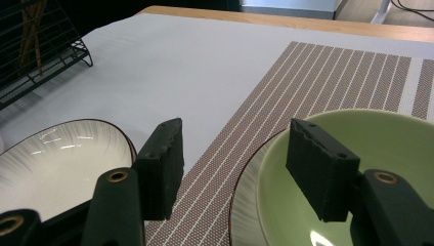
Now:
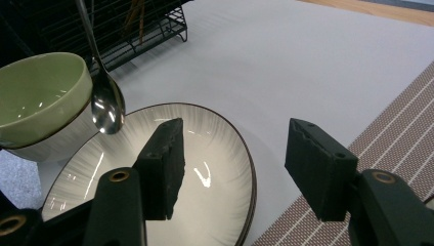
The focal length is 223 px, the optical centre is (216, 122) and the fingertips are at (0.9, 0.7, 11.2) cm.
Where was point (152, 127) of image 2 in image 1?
[50, 148]
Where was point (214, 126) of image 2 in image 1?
[108, 135]
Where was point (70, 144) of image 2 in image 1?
out of view
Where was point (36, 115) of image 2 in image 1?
out of view
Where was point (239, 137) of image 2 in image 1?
[126, 142]
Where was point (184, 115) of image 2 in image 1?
[81, 129]
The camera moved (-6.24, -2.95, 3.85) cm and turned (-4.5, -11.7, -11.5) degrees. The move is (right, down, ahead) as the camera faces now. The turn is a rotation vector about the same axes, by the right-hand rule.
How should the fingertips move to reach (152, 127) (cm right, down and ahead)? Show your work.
In image 1: (50, 148)
Lens distortion: small
Corrected for the turn = (50, 148) rotated by (4.5, 11.7, 11.5) degrees = (112, 103)
Parallax in x = 112 - 152 = -40 px
Pixels from centre = 112 - 216 = -104 px
Depth = (focal length × move right - pixels from centre × move ahead) / parallax = (223 × (-6.24) - (-104) × 3.85) / (-40) = (-1391.52 - (-400.4)) / (-40) = -991.12 / (-40) = 24.8 cm
Right of the camera = (x - centre x) × depth / focal length = (152 - 216) × 24.8 / 223 = -7.1 cm
Down from the camera = (y - centre y) × depth / focal length = (127 - 122) × 24.8 / 223 = 0.6 cm
Offset = (right, down, depth) - fingertips = (-7.1, 0.6, 24.8) - (0.9, 0.7, 11.2) = (-8.0, -0.1, 13.6) cm
Would closing now pinch that exact spot? no
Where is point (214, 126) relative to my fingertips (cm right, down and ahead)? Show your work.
In image 1: (108, 135)
Lens distortion: small
Corrected for the turn = (108, 135) rotated by (4.5, 11.7, 11.5) degrees = (161, 101)
Parallax in x = 161 - 214 = -53 px
Pixels from centre = 161 - 216 = -55 px
Depth = (focal length × move right - pixels from centre × move ahead) / parallax = (223 × (-6.24) - (-55) × 3.85) / (-53) = (-1391.52 - (-211.75)) / (-53) = -1179.77 / (-53) = 22.3 cm
Right of the camera = (x - centre x) × depth / focal length = (214 - 216) × 22.3 / 223 = -0.2 cm
Down from the camera = (y - centre y) × depth / focal length = (126 - 122) × 22.3 / 223 = 0.4 cm
Offset = (right, down, depth) - fingertips = (-0.2, 0.4, 22.3) - (0.9, 0.7, 11.2) = (-1.1, -0.3, 11.1) cm
Would closing now pinch that exact spot? no
